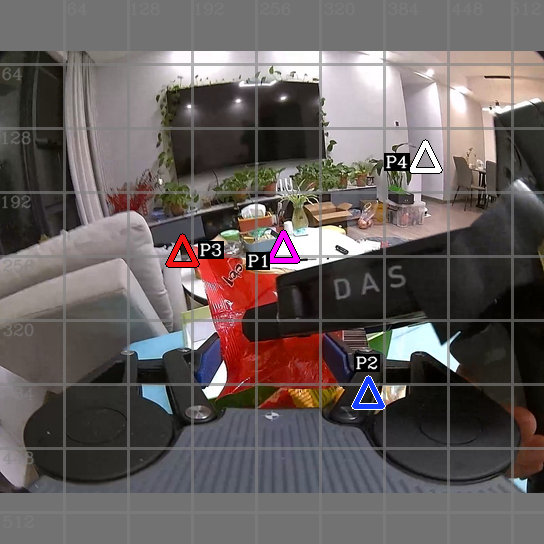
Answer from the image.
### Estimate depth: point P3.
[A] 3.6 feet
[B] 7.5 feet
[B] 7.5 feet

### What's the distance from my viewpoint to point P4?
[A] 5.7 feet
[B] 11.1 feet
[B] 11.1 feet

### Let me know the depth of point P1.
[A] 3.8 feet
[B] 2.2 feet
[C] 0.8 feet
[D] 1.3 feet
[A] 3.8 feet

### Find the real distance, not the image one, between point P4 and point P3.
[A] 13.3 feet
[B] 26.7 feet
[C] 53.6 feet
[A] 13.3 feet

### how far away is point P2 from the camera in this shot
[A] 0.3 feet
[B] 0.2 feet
[B] 0.2 feet

